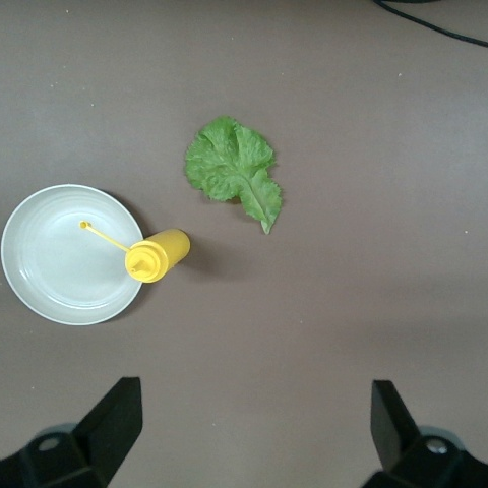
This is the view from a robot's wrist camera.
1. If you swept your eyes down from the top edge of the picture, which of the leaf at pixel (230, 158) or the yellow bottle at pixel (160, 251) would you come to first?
The leaf.
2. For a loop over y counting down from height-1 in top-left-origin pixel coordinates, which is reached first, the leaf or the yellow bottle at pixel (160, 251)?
The yellow bottle.
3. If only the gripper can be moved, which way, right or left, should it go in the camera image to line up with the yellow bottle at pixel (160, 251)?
Left.
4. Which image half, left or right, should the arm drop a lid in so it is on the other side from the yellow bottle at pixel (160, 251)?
Right.
